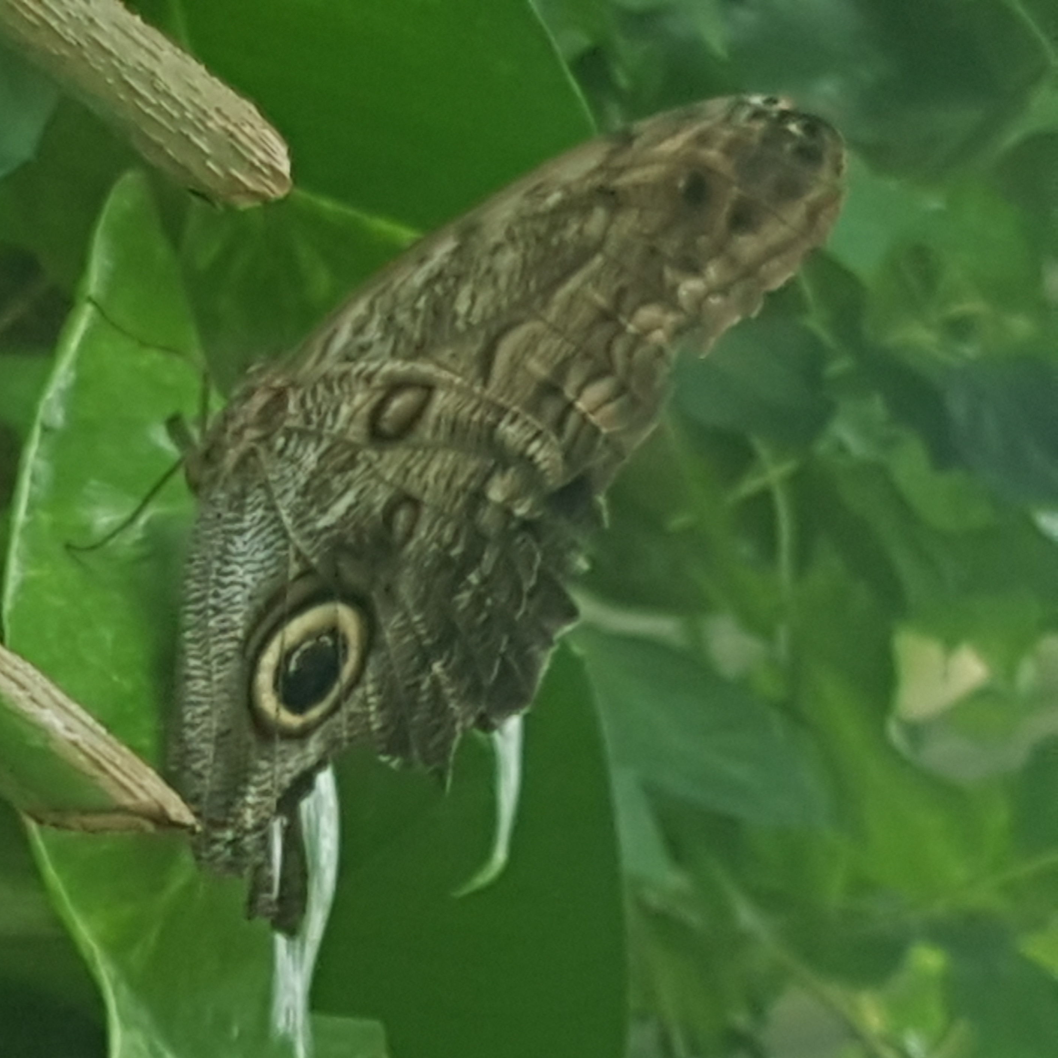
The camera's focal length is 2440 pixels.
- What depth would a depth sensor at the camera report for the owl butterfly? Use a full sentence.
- The camera depth at the owl butterfly is 25.2cm.
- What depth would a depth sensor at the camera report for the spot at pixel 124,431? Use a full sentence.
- The spot at pixel 124,431 appears at a camera distance of 26.0cm.
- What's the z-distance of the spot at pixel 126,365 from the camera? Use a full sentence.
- From the lens, the spot at pixel 126,365 is about 26.1cm away.
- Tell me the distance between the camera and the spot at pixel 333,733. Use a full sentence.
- Measured from the camera, the spot at pixel 333,733 is 25.0cm away.
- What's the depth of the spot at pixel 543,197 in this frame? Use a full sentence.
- The spot at pixel 543,197 is at a depth of 23.3cm.
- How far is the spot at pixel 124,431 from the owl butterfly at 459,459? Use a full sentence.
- Going straight from the spot at pixel 124,431 to the owl butterfly at 459,459 covers 3.6cm.
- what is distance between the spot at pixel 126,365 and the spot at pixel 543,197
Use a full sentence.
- The actual distance between the spot at pixel 126,365 and the spot at pixel 543,197 is close to 5.2cm.
